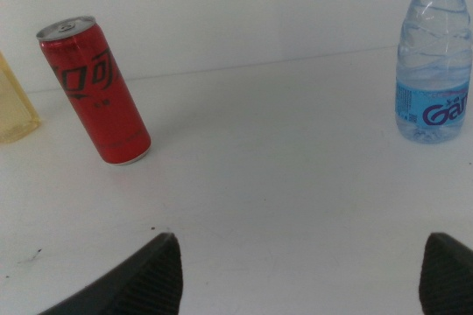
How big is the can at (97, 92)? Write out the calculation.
Actual size ≈ 15.2 cm
Endpoints: (62, 21), (131, 160)
Apparent size = √((131 − 62)² + (160 − 21)²) = 155 px
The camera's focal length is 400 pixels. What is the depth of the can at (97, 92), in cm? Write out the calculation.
Depth = focal length × actual size / apparent size = 400 × 15.2 / 155 = 39.2 cm
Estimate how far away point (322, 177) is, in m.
0.38
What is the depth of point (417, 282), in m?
0.28
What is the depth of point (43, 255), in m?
0.35
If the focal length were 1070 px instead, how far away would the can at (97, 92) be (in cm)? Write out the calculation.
Depth = focal length × actual size / apparent size = 1070 × 15.2 / 155 = 104.9 cm
